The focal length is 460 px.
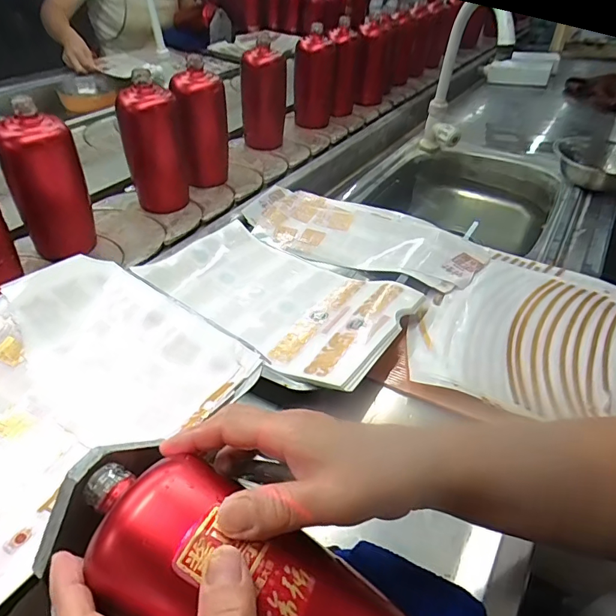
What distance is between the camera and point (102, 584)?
0.210 m

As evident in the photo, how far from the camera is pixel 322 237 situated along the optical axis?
2.210 feet

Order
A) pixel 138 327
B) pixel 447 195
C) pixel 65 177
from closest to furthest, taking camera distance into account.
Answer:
pixel 138 327, pixel 65 177, pixel 447 195

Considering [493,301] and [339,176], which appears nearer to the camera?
[493,301]

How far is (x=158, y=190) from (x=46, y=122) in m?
0.184

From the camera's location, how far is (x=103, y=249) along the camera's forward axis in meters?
0.632

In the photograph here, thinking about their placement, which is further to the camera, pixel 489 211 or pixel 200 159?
pixel 489 211

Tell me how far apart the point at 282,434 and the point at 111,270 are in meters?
0.354

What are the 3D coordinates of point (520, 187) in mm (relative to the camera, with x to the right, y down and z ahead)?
(459, -260, 991)

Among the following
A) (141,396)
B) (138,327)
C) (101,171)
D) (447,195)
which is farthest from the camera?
(447,195)

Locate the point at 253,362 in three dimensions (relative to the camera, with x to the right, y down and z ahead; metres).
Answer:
(-0.048, 0.048, 0.401)

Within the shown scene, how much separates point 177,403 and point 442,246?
1.335ft

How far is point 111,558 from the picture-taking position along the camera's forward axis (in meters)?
0.216

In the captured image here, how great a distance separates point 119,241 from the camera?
0.639m

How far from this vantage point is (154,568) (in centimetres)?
21.4

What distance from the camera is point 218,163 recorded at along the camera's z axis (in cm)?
77.5

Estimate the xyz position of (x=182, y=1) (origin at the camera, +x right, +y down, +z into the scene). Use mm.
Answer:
(-497, -1216, 1810)

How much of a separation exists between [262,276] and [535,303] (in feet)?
1.102

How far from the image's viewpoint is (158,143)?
0.651m

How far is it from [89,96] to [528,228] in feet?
4.100

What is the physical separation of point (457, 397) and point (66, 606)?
0.345 meters

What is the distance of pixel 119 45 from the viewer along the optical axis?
1763 mm

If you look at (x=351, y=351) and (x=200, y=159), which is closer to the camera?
(x=351, y=351)
